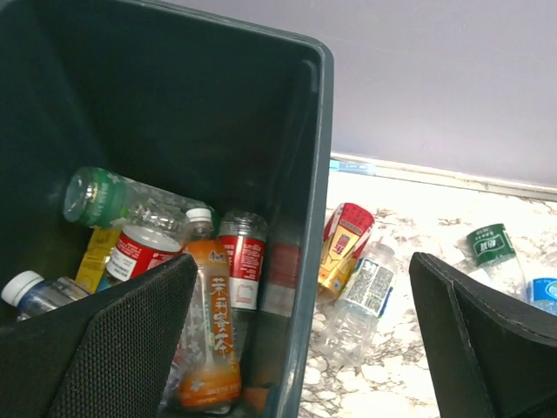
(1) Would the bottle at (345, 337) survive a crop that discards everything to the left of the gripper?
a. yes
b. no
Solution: a
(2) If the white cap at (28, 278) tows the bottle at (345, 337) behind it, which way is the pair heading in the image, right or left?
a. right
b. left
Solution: b
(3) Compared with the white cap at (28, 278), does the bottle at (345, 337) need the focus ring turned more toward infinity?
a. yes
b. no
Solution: a
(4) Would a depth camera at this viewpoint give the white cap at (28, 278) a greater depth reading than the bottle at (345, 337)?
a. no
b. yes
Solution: a
